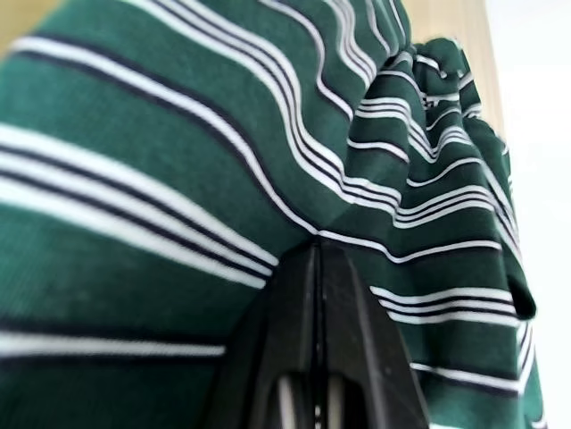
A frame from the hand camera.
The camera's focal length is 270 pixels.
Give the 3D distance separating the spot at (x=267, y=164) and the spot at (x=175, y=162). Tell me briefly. Straight line: 1.0 inches.
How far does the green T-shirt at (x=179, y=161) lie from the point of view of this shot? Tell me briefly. The camera is 2.8 inches from the green T-shirt at (x=179, y=161).
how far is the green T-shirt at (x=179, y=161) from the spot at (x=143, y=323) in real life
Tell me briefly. About 1.7 inches, straight-line.
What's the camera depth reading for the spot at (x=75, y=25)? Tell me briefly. I'd estimate 2.4 inches.
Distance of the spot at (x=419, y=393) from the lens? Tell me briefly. 2.2 inches or so.
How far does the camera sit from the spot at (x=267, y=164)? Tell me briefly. Depth: 3.2 inches.
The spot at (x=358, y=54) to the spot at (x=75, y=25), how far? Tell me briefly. Somewhere around 3.9 inches.
